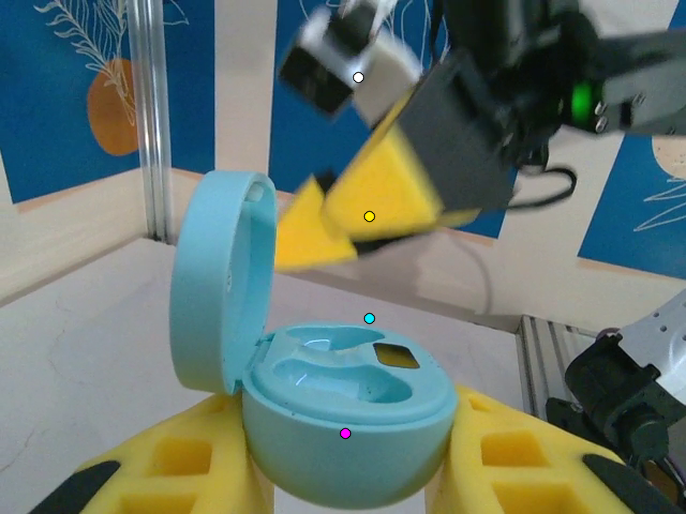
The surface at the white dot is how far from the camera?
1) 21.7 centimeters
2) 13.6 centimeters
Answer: 1
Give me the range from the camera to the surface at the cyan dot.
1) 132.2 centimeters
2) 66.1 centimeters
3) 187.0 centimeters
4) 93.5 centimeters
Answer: 2
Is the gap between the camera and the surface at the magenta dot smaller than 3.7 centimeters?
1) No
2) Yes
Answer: 1
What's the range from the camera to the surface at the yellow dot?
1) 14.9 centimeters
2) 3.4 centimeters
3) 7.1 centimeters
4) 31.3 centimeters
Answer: 1
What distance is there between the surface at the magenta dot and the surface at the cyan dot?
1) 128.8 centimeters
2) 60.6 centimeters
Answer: 2
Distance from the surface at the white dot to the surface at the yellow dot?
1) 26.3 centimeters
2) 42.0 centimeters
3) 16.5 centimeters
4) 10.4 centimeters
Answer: 4
